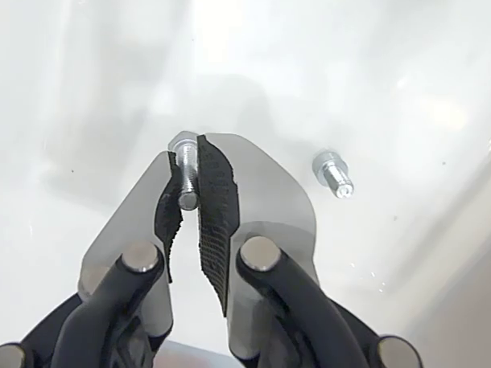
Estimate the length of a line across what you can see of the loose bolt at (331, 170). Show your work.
Actual span ≈ 2.0 cm
Opposite edges: (320, 153), (348, 198)
Span in the image = √((348 - 320)² + (198 - 153)²) = 53 px
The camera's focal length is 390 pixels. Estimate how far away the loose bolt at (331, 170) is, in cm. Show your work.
Distance = focal length × actual span / span in the image = 390 × 2.0 / 53 = 14.7 cm
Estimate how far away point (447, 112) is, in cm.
14.7
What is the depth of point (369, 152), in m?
0.15
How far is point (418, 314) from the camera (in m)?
0.18
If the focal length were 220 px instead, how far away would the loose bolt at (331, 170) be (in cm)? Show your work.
Distance = focal length × actual span / span in the image = 220 × 2.0 / 53 = 8.3 cm
